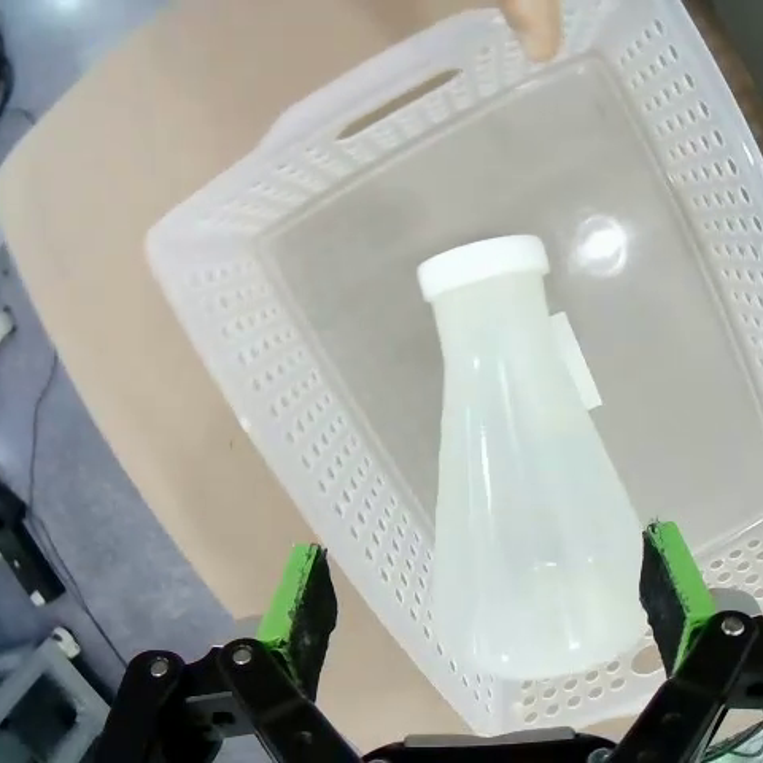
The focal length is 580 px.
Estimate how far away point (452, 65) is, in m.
0.175
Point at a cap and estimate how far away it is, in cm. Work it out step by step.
Location: (504, 255)
Edges: (418, 280), (545, 249)
Apparent size = √((545 - 418)² + (280 - 249)²) = 131 px
True size ≈ 5.0 cm
Depth = focal length · true size / apparent size = 580 · 5.0 / 131 = 22.1 cm
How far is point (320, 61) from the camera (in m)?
0.231
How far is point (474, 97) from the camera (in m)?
0.221
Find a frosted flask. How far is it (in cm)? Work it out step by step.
Location: (536, 565)
Edges: (438, 461), (607, 453)
Apparent size = √((607 - 438)² + (461 - 453)²) = 169 px
True size ≈ 6.7 cm
Depth = focal length · true size / apparent size = 580 · 6.7 / 169 = 23.0 cm
